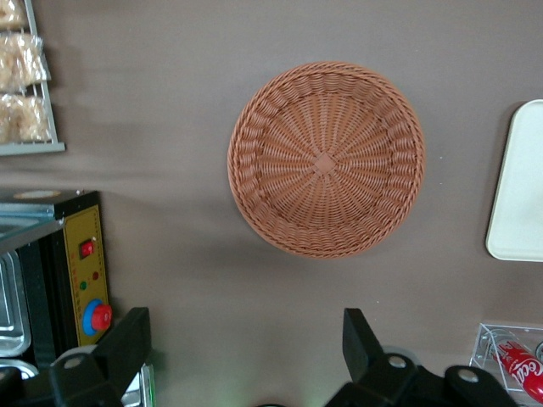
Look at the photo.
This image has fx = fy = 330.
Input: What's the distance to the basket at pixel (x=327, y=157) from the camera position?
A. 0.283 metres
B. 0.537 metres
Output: B
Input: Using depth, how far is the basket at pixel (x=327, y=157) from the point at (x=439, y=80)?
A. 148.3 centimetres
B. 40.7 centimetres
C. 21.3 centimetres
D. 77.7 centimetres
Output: C
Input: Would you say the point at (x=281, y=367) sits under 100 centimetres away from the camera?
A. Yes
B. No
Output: A
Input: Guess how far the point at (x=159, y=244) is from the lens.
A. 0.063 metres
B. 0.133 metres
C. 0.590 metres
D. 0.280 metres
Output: C
